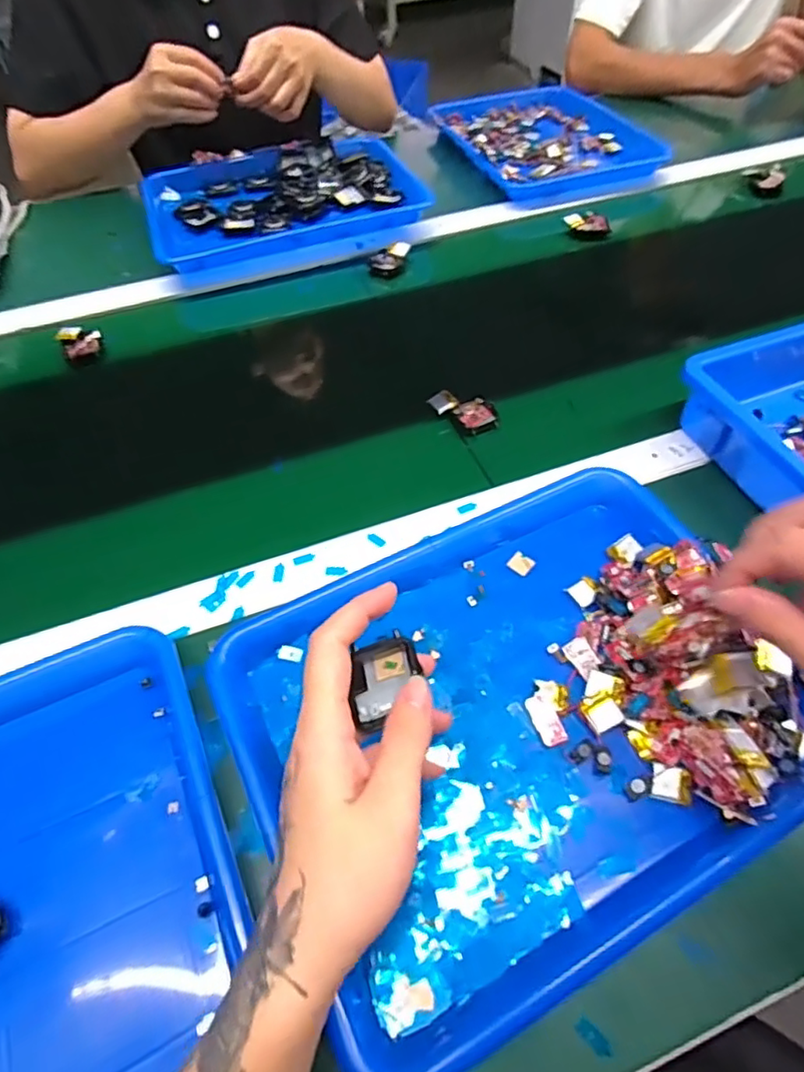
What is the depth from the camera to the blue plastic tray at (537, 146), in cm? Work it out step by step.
Edge pixels: (431, 109), (670, 158)
True span parallel to the image plane ~ 35.6 cm
Apparent span = sqrt((670 - 431)**2 + (158 - 109)**2) = 244 px
Focal length ~ 580 px
Depth = focal length * true span / apparent span = 580 * 35.6 / 244 = 84.6 cm
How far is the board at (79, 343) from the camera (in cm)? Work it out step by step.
Edge pixels: (55, 339), (103, 339)
True span parallel to the image plane ~ 5.0 cm
Apparent span = 103 - 55 = 48 px
Depth = focal length * true span / apparent span = 580 * 5.0 / 48 = 60.4 cm
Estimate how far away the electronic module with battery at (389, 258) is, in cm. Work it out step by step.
Edge pixels: (368, 270), (410, 249)
True span parallel to the image plane ~ 5.6 cm
Apparent span = sqrt((410 - 368)**2 + (270 - 249)**2) = 47 px
Depth = focal length * true span / apparent span = 580 * 5.6 / 47 = 69.1 cm
